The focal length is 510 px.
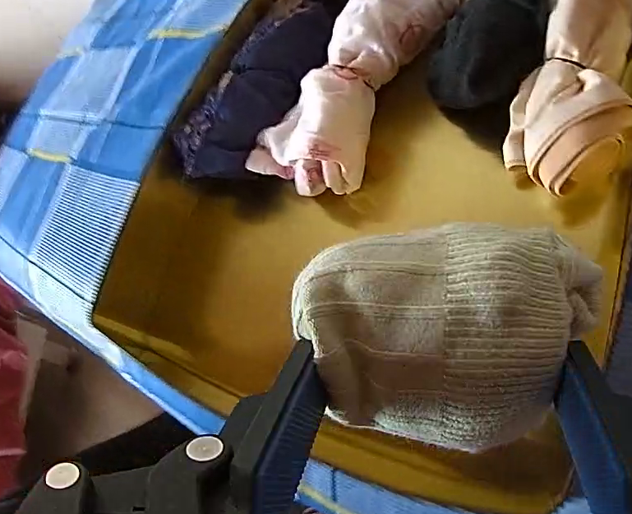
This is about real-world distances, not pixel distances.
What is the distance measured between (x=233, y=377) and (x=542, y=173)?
20.5 centimetres

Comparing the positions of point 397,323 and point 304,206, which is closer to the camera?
point 397,323

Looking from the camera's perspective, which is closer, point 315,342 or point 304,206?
point 315,342

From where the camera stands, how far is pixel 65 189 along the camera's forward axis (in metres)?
0.49

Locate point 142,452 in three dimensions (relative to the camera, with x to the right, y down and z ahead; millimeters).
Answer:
(-218, 232, 555)

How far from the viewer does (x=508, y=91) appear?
235 mm

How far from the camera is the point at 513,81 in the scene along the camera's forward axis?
0.755ft

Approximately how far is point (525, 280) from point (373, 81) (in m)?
0.22

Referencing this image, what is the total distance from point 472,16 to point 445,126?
67 millimetres

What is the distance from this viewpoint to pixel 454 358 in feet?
0.34

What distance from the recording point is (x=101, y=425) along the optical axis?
3.190 ft

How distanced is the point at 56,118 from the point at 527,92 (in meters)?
0.56

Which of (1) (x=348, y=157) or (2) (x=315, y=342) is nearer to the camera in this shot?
(2) (x=315, y=342)

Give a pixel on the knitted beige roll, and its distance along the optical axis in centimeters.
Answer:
(450, 325), 10.5 centimeters

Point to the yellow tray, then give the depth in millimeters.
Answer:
[187, 284], 340 millimeters

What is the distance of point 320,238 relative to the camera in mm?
299

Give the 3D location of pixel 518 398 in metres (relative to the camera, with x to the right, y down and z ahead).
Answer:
(0.044, 0.032, 0.103)

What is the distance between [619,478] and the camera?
67 millimetres

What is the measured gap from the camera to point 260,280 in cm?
31.0
